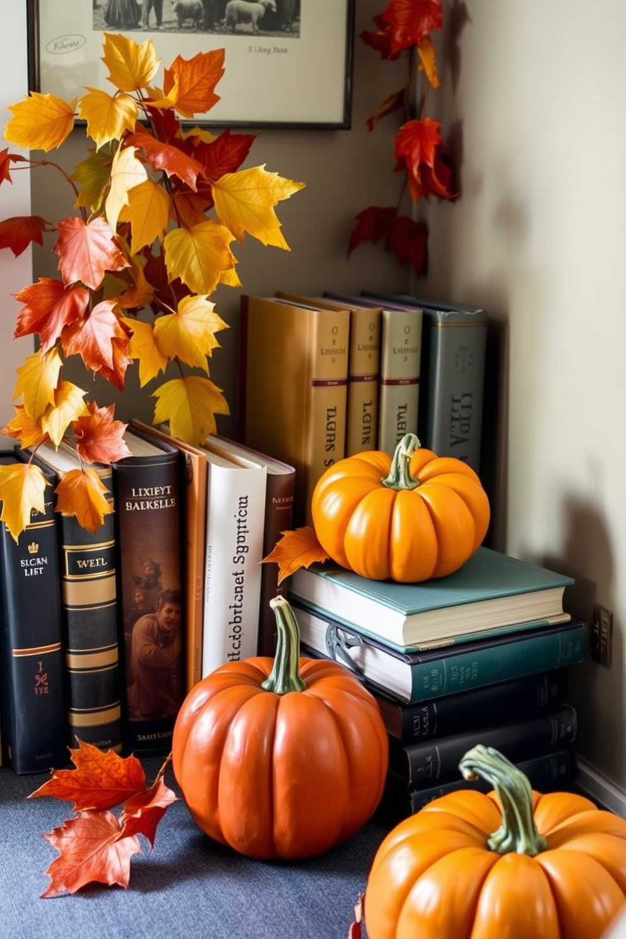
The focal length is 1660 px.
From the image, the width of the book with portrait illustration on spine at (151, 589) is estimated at 49 mm.
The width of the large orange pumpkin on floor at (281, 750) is 145 mm.
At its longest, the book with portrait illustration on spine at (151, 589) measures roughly 240 mm.
